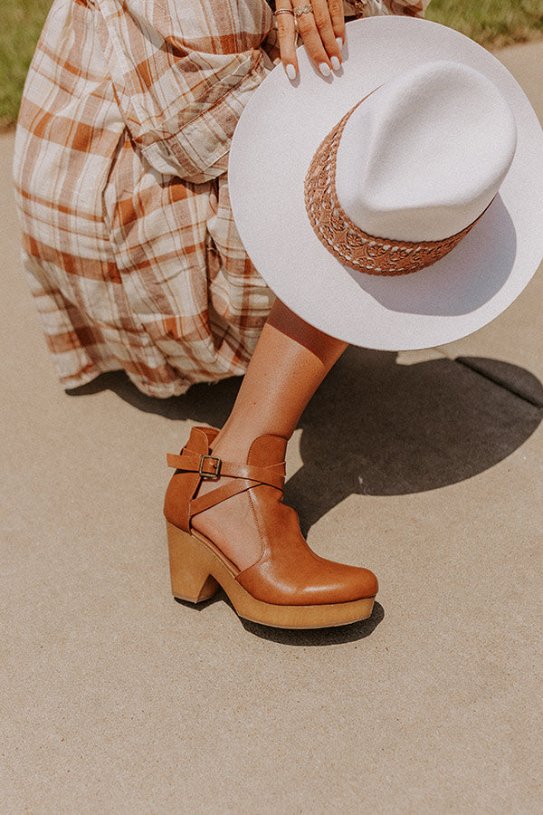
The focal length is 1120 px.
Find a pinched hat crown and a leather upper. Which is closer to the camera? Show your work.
Pinched hat crown: pixel (410, 169), depth ≈ 100.9 cm
Leather upper: pixel (272, 525), depth ≈ 112.7 cm
Depths: 100.9 < 112.7
Closer: pinched hat crown
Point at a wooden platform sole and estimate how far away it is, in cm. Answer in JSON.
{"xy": [215, 574], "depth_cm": 114.7}
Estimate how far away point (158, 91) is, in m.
1.150
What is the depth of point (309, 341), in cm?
114.5
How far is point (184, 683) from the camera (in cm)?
112.1
